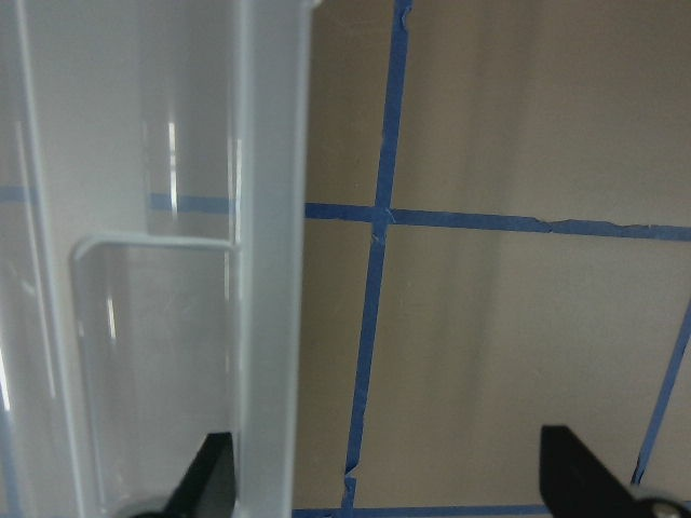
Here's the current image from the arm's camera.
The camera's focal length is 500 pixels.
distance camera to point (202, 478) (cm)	11.9
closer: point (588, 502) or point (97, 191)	point (588, 502)
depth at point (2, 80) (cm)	27.0
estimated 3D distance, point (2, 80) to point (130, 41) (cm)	7.2
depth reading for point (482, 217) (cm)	32.4
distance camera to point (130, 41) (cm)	27.1
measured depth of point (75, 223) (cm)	29.5
